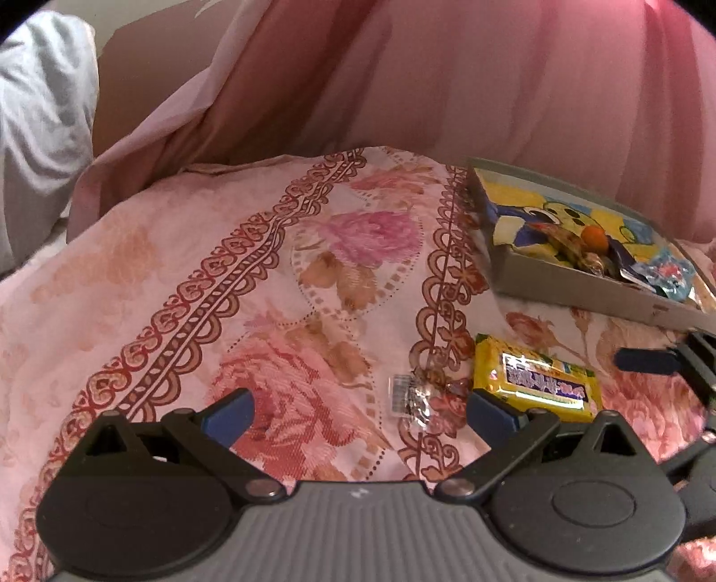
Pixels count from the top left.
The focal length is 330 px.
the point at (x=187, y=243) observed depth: 26.3 cm
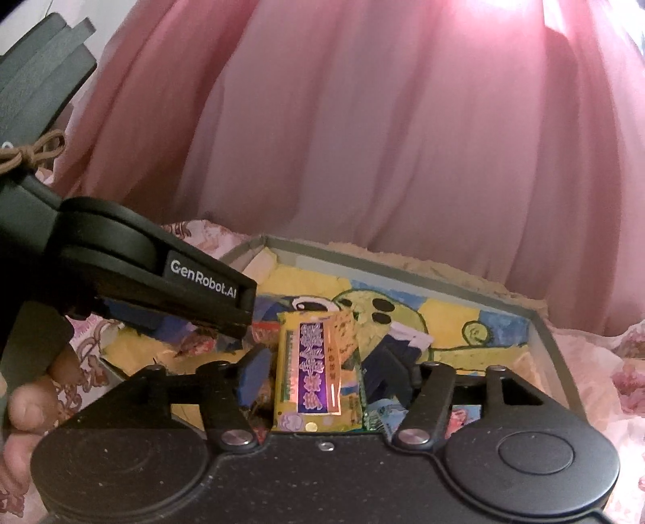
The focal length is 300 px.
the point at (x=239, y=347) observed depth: 21.5 cm
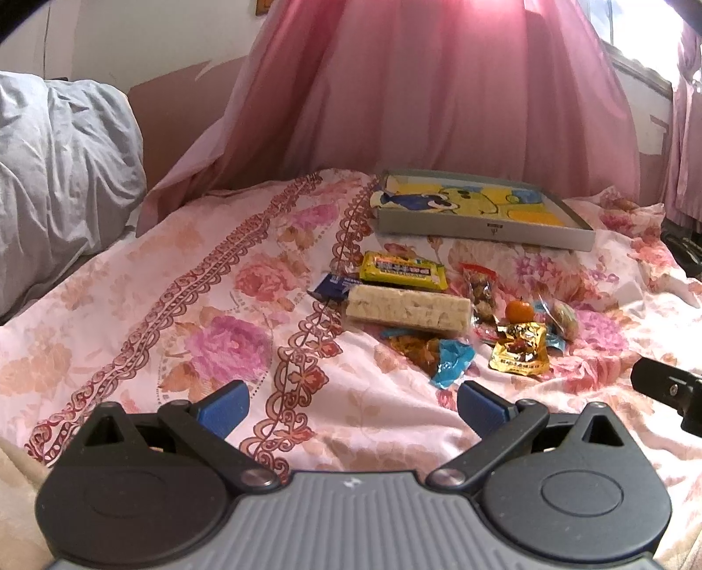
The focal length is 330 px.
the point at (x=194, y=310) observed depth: 32.2 cm
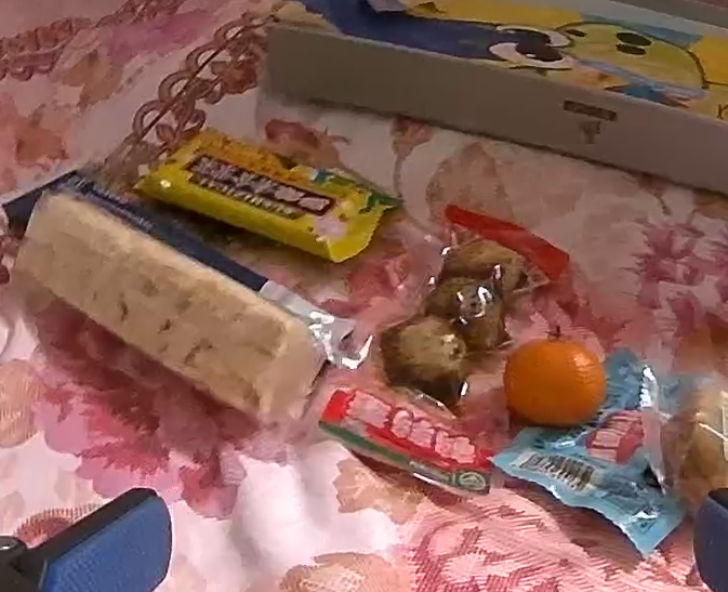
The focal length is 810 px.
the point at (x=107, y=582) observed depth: 10.4 cm
